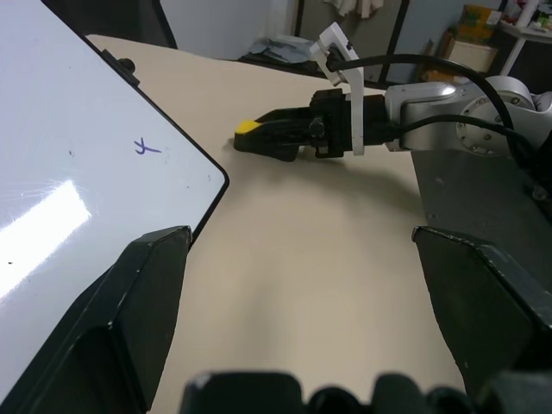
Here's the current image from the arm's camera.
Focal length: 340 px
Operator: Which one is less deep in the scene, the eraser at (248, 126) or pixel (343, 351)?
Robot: pixel (343, 351)
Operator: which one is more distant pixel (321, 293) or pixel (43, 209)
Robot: pixel (321, 293)
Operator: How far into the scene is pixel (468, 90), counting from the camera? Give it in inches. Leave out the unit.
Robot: 10.9
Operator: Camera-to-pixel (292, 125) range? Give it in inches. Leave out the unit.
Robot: 12.9
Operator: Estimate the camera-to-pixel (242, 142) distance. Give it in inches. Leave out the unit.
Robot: 13.8
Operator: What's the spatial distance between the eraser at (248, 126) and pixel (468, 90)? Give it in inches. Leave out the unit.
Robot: 7.9
